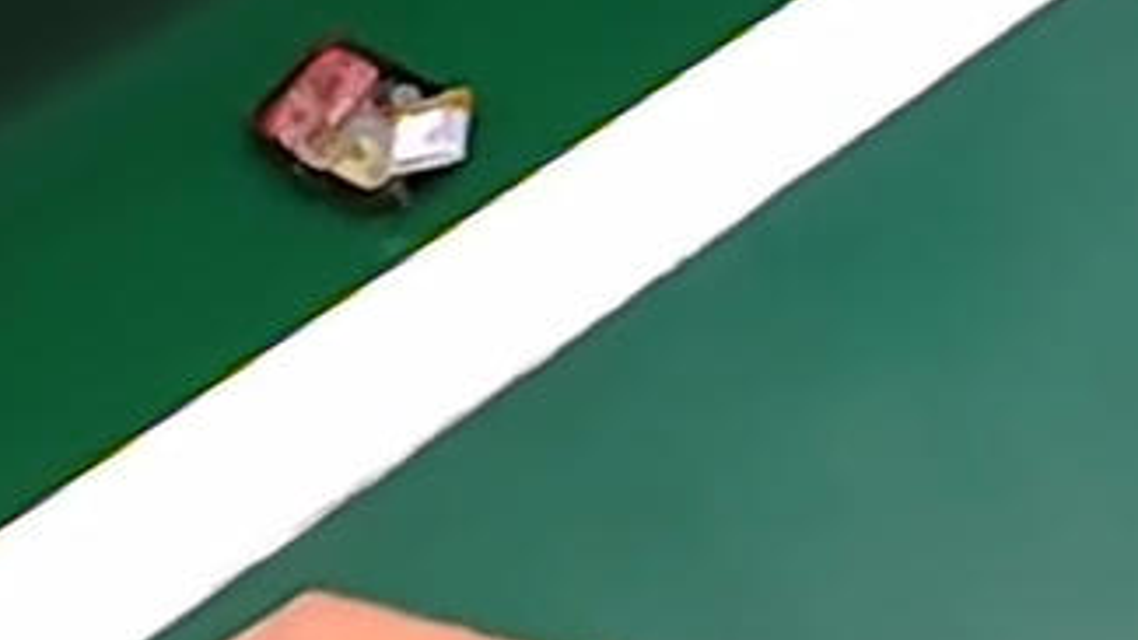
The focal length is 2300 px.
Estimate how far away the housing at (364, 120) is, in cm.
54.8
